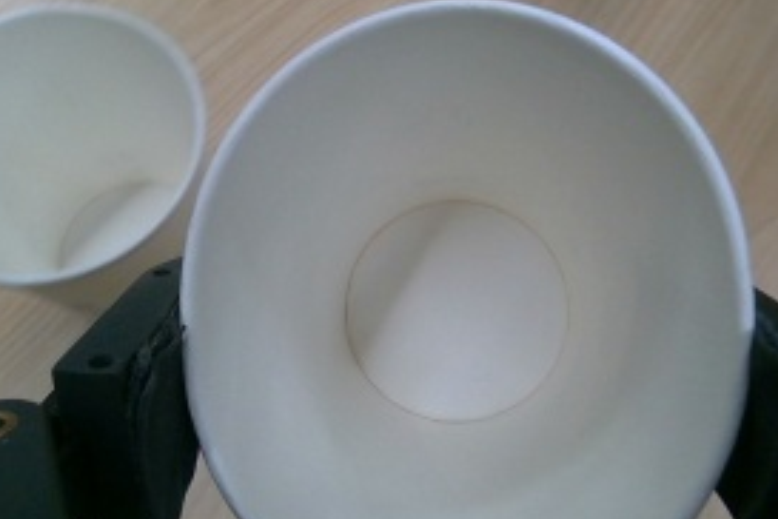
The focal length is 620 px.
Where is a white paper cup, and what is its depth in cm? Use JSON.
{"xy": [471, 292], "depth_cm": 13.1}
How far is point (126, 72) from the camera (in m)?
0.167
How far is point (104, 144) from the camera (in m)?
0.198
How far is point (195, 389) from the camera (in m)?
0.081
